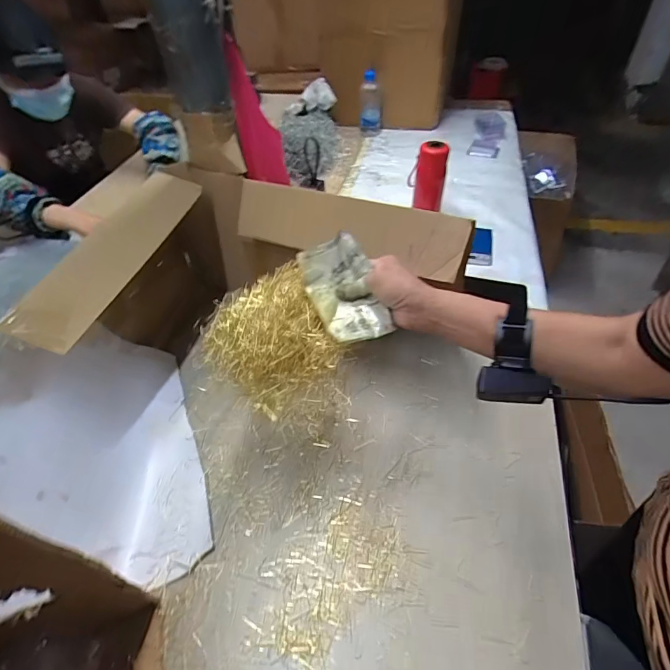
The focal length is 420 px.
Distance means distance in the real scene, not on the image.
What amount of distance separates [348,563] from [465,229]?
0.461 metres

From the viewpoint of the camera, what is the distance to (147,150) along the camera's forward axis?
1.201 meters

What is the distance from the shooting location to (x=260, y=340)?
1.564 feet

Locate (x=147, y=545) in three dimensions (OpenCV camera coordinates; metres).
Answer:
(-0.249, 0.278, 0.550)

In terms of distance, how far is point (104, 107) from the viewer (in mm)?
1216

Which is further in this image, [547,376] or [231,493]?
[231,493]

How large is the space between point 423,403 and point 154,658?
47.6cm

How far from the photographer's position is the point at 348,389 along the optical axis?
695 millimetres

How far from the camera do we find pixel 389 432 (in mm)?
640

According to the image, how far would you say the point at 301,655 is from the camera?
461 millimetres

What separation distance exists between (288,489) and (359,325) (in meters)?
0.271

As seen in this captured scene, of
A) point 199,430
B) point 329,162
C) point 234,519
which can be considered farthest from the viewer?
point 329,162

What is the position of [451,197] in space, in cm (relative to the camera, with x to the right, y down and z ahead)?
(33.5, -39.6, 119.3)

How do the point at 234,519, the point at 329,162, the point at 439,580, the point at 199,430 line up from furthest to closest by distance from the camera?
1. the point at 329,162
2. the point at 199,430
3. the point at 234,519
4. the point at 439,580

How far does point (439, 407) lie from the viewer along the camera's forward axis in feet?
2.192

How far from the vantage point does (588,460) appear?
0.846 metres

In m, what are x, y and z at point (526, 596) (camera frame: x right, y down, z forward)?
(0.223, 0.305, 0.485)

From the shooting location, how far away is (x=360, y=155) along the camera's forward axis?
4.705 ft

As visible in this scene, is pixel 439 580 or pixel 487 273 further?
pixel 487 273

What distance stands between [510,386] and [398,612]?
0.960ft

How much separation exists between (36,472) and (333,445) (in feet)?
1.267

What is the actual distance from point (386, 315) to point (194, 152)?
45.3 centimetres

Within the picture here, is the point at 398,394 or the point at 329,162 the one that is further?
the point at 329,162
